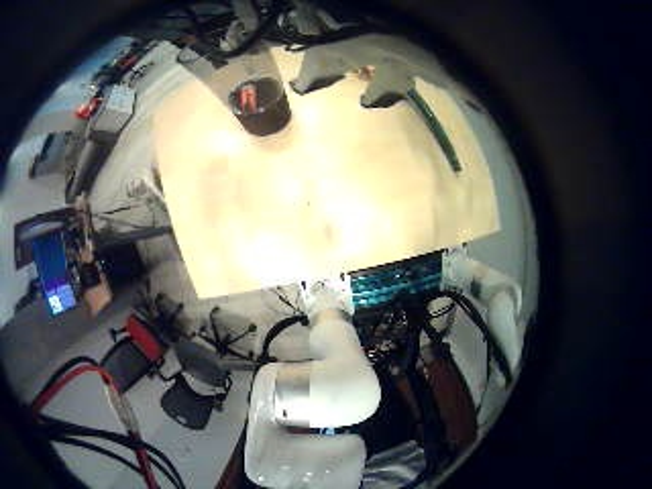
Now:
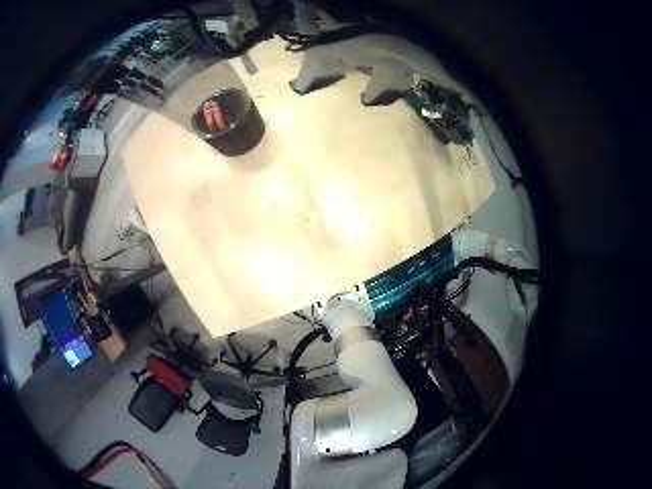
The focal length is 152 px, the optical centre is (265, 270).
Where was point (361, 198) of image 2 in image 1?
[361, 199]
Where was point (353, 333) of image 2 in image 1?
[329, 312]
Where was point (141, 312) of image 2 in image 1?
[133, 270]
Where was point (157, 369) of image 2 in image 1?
[136, 331]
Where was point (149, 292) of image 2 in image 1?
[144, 254]
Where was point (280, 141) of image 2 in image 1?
[301, 134]
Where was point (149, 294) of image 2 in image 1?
[144, 256]
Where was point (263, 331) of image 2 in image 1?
[246, 314]
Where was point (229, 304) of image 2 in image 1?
[221, 270]
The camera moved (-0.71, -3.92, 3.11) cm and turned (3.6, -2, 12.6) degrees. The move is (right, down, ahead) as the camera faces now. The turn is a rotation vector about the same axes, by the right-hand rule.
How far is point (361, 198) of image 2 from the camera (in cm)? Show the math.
In image 1: (361, 199)
Lens distortion: too large to triangulate
Depth ≈ 25.0 cm
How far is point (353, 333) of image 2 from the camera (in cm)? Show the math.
In image 1: (329, 312)
Lens distortion: too large to triangulate
Depth ≈ 24.2 cm
